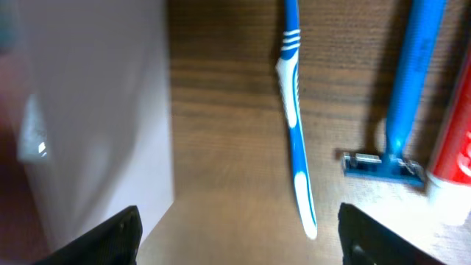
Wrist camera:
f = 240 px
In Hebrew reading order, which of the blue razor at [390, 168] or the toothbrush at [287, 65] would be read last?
the toothbrush
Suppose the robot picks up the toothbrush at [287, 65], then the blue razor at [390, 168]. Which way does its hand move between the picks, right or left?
right
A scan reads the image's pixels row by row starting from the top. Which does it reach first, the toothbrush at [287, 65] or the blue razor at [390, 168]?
the toothbrush
